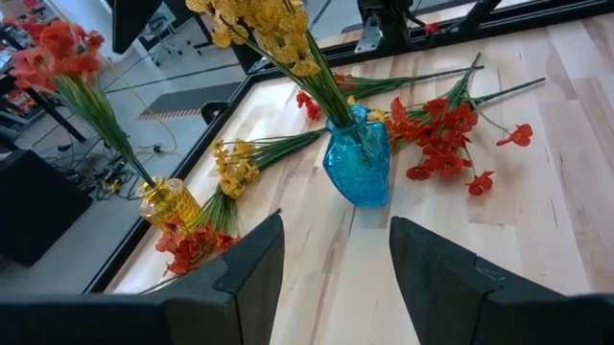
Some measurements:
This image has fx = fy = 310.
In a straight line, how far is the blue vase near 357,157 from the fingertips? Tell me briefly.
I estimate 242 millimeters.
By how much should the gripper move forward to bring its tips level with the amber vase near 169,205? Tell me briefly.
304 millimeters forward.
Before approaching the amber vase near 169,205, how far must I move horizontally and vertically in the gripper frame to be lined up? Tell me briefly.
Shift 212 millimeters left and 136 millimeters down.
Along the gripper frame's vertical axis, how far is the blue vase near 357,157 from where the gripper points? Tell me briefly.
Go 44 millimeters down.
